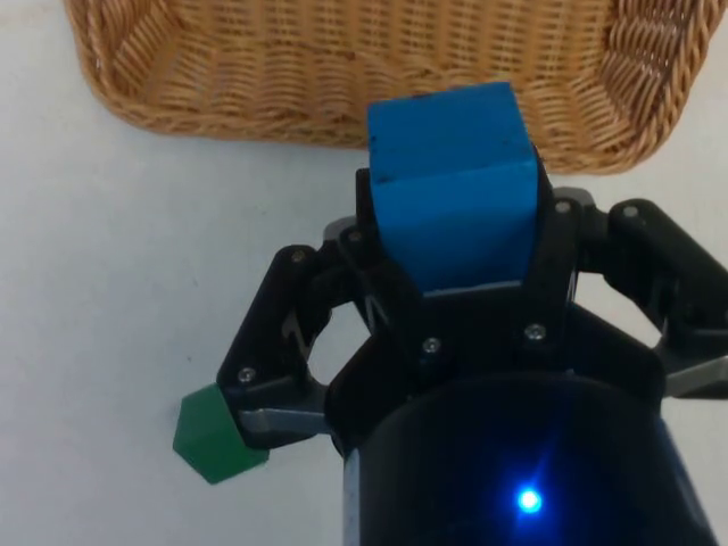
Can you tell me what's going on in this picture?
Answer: A black robotic gripper holds a blue block near a woven basket on a pale surface, with a green block lying off to the left.
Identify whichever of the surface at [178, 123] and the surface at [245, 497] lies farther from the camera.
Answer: surface at [245, 497]
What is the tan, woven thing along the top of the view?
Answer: It's a wicker basket.
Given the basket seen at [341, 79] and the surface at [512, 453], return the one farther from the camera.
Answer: basket seen at [341, 79]
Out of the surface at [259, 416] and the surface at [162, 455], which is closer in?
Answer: surface at [259, 416]
